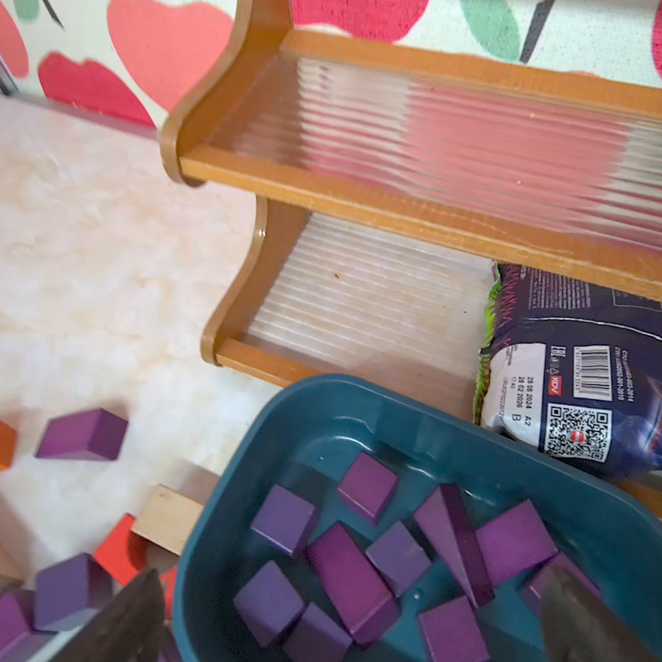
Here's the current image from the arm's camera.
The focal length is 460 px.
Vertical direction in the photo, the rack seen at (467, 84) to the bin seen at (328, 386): down.
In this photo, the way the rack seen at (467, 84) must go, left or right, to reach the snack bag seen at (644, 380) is right.
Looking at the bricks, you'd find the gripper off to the left in this shot.
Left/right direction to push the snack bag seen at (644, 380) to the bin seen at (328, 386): left.
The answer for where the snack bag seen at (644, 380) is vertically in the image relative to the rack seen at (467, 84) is down.
